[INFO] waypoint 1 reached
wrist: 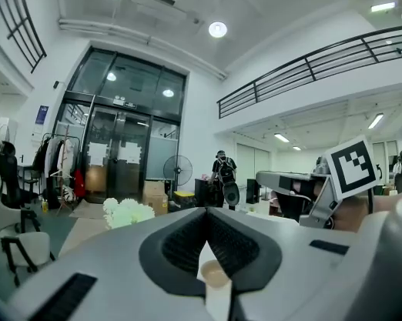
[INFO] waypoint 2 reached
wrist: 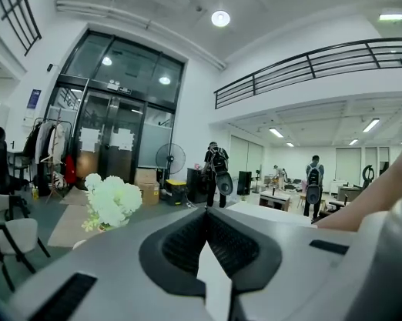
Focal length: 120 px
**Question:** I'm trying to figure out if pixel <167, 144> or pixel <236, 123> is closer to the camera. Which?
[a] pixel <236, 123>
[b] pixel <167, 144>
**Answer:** b

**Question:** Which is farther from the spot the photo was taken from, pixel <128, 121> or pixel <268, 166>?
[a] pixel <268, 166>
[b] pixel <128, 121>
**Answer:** a

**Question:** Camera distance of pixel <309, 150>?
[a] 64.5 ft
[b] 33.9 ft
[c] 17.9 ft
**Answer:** c

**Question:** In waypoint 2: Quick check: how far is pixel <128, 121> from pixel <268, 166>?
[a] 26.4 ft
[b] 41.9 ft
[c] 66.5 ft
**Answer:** a

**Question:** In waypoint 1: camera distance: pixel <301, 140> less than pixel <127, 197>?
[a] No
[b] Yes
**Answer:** a

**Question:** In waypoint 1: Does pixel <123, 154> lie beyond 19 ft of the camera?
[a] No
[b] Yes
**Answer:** a

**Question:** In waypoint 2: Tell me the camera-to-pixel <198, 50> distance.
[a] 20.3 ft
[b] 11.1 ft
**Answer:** b

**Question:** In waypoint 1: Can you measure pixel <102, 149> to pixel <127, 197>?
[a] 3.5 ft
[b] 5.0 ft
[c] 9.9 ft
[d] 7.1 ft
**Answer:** b

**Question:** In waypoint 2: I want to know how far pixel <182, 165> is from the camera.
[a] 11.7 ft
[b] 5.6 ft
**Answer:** a

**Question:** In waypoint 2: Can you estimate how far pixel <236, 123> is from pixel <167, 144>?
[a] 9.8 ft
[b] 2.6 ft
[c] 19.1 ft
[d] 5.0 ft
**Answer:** a

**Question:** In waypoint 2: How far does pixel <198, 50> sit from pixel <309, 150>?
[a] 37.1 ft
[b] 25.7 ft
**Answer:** b

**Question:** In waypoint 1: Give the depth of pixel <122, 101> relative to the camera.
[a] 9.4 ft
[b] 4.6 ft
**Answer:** a

